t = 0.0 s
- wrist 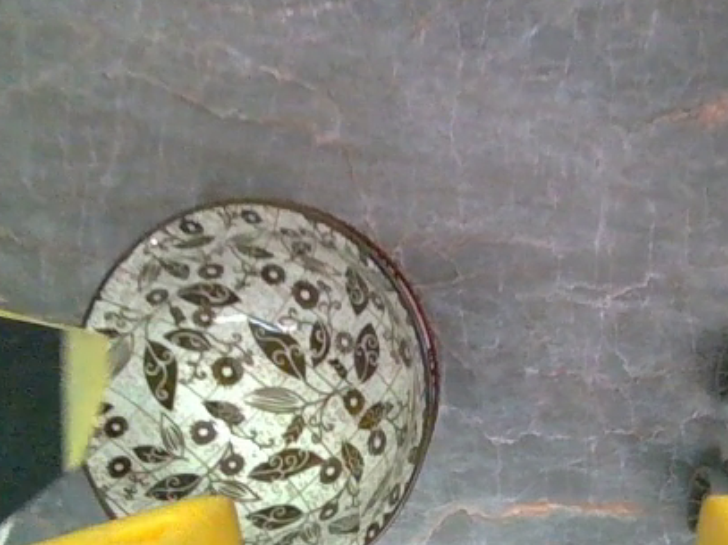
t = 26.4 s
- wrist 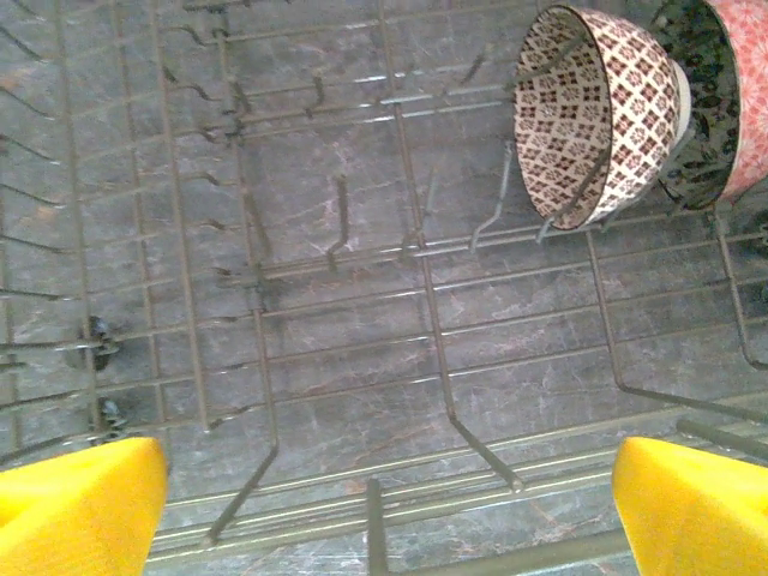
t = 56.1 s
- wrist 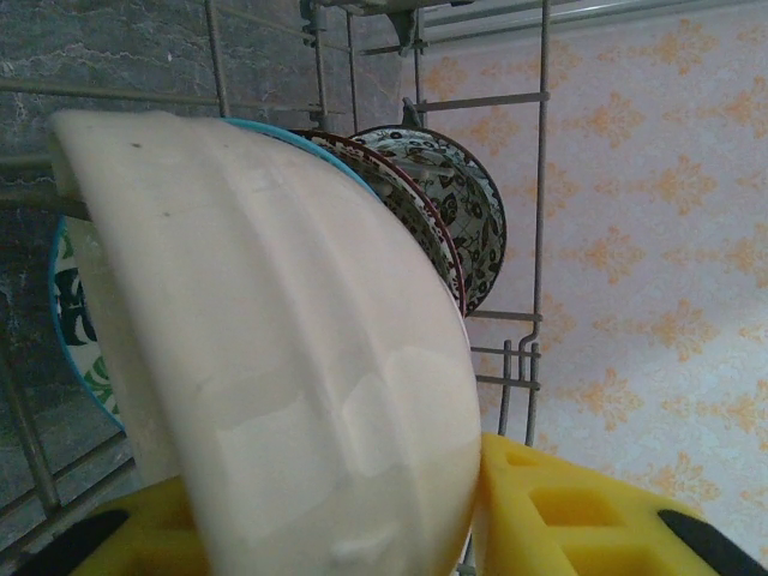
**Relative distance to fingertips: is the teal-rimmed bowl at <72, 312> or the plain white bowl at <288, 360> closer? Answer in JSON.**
{"value": "plain white bowl"}

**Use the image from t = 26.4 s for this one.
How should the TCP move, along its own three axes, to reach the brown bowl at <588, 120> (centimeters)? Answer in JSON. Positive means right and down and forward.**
{"right_cm": 12.6, "down_cm": -3.6, "forward_cm": 24.2}

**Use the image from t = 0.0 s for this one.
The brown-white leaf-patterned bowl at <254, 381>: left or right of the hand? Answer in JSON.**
{"value": "left"}

